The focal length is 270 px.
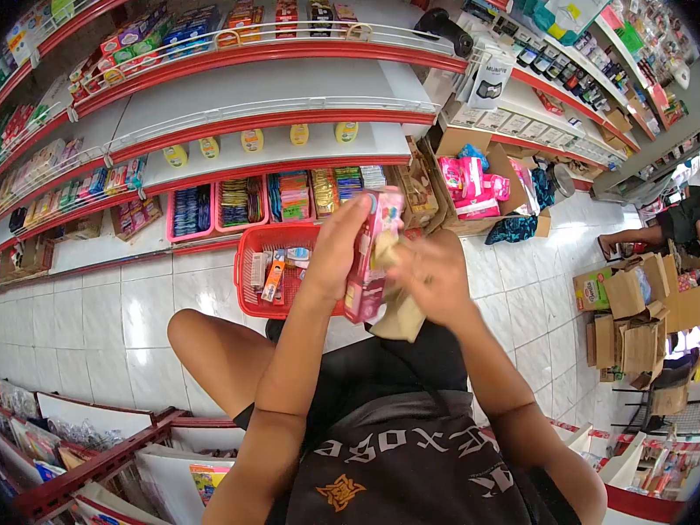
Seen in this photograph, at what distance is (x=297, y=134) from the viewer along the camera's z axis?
2.285ft

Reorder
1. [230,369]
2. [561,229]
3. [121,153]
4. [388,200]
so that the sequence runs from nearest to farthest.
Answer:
1. [388,200]
2. [230,369]
3. [121,153]
4. [561,229]

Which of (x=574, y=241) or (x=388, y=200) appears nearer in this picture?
(x=388, y=200)

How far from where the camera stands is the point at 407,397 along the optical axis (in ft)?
1.325

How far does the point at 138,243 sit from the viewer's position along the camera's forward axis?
2.719 feet

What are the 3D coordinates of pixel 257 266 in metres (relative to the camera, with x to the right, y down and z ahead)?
(-0.326, 0.015, 0.904)

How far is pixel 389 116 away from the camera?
24.23 inches

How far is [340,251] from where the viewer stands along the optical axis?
0.272 metres

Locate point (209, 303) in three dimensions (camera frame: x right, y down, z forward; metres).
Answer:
(-0.543, 0.158, 0.926)

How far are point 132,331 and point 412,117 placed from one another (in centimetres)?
128.8

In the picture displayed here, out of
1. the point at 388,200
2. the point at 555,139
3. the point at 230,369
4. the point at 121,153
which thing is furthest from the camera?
the point at 555,139

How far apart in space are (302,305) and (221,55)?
0.479 metres

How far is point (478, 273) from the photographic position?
47.15 inches

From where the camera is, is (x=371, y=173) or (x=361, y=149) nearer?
(x=361, y=149)

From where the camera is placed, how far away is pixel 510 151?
123.1 cm

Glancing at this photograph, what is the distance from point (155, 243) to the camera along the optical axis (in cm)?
84.7

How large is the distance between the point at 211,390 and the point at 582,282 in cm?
214.9

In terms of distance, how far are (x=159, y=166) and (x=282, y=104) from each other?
0.474 m

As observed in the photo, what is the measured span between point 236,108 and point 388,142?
1.642 ft

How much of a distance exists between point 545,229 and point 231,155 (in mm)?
1463

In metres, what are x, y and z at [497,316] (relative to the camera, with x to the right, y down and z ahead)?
(0.731, 0.268, 1.164)

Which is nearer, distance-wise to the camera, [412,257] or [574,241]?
[412,257]

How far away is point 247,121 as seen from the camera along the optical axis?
571mm
